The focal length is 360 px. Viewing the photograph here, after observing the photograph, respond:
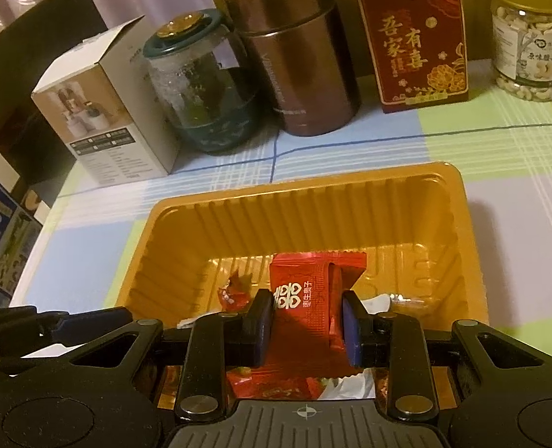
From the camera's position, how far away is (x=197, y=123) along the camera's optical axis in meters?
0.402

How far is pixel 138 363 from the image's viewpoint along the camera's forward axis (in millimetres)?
71

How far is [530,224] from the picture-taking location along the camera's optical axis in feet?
0.849

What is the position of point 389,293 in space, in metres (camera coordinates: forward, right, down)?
(0.271, 0.087, 0.054)

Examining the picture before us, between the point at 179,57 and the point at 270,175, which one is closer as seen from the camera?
the point at 179,57

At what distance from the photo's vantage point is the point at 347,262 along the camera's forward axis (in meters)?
0.148

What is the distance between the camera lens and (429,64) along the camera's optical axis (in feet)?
1.106

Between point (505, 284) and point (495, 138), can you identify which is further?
point (495, 138)

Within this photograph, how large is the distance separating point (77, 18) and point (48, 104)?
0.445 m

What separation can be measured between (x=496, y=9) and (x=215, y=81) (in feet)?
1.071

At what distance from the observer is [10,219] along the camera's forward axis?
752 mm

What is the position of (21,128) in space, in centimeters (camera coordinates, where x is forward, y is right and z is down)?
(67.2, -59.0, -21.0)

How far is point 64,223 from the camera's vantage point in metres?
0.488

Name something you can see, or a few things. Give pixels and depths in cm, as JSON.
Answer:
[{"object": "red snack packet", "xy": [307, 303], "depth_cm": 13.2}, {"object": "copper flask", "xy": [302, 54], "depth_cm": 34.4}, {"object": "red box", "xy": [419, 39], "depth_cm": 31.6}, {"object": "orange tray", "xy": [307, 185], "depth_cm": 28.3}, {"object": "nut jar", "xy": [530, 34], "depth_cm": 27.6}, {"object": "green jar", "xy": [205, 82], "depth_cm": 37.2}]

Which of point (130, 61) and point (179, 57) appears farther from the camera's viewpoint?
point (130, 61)

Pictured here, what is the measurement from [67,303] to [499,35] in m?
0.591

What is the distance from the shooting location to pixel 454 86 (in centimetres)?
35.5

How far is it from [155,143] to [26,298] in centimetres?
28.6
